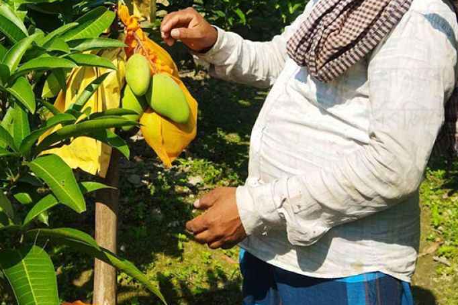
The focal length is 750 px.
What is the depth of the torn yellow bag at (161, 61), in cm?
163.7
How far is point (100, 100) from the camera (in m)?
1.560
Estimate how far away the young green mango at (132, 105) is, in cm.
158.2
